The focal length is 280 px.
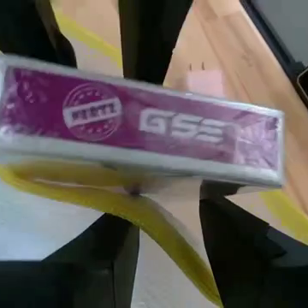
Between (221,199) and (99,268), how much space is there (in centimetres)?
5.7

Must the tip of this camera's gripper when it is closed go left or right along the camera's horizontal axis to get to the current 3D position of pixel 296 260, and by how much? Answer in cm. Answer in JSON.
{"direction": "right", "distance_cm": 2.2}

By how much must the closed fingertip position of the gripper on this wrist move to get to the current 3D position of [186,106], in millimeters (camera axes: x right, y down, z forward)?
(-1, -30, -53)

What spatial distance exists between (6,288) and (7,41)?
0.05m

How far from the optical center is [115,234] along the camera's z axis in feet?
0.23

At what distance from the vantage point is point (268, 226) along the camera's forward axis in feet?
0.24

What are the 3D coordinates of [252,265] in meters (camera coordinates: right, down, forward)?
(0.023, 0.026, 0.065)

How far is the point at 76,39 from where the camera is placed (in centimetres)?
24.4

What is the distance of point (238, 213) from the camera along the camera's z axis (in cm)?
8.3

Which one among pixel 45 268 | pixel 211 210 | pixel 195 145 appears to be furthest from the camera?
pixel 211 210

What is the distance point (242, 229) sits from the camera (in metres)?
0.07

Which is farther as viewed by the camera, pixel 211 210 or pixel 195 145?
pixel 211 210

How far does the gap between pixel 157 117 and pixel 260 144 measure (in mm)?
22

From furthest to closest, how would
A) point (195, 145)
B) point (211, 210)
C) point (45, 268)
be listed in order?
point (211, 210), point (195, 145), point (45, 268)

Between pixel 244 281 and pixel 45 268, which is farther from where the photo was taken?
pixel 244 281

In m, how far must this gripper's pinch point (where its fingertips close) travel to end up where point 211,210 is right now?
0.02

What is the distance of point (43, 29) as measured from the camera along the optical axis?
0.06 m

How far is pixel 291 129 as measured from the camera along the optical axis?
0.897 feet

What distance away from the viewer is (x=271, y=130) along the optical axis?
5.8 centimetres

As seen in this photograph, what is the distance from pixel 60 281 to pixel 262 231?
0.06 meters

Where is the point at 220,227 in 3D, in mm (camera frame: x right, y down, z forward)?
(20, 22, 84)

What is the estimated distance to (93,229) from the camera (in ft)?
0.24

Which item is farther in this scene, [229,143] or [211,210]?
[211,210]

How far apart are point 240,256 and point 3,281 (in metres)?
0.06

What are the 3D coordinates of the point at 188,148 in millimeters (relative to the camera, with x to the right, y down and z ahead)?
(7, -1, 56)
